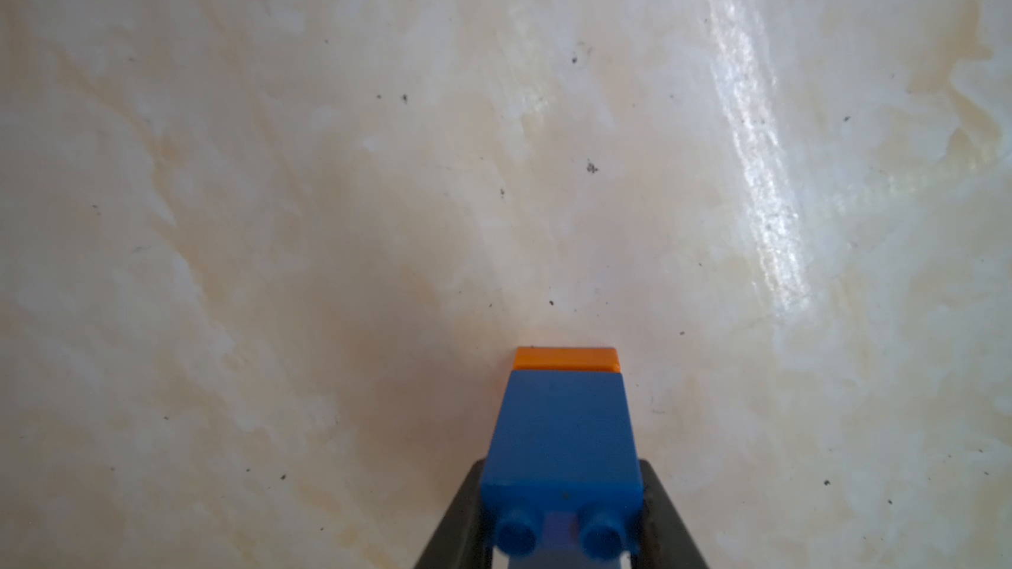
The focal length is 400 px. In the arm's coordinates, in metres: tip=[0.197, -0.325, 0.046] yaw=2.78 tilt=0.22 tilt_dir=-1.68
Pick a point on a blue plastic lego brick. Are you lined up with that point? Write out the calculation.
Blue plastic lego brick: pixel (562, 479)
Spot straight below the gripper: (566, 388)
Gap right in the image ≈ 0.001 m
Gap up in the image ≈ 0.014 m, ignoring height (the point only appears below the landing spot because of the viewpoint)
Image right, in the arm's axes = (cos(yaw), sin(yaw)) = (cos(2.78), sin(2.78)) = (-0.935, 0.354)
Image up, in the arm's axes = (-sin(yaw), cos(yaw)) = (-0.354, -0.935)
Move = gap right × image right + gap up × image up = 0.001 × (-0.935, 0.354) + 0.014 × (-0.354, -0.935) = (-0.006, -0.013) m
Target = tip + move = (0.197, -0.325) + (-0.006, -0.013) = (0.191, -0.338) m
Distance to move = √((-0.006)² + (-0.013)²) = 0.014 m
Lined up (within 0.02 m)? 0.014 < 0.02, so yes
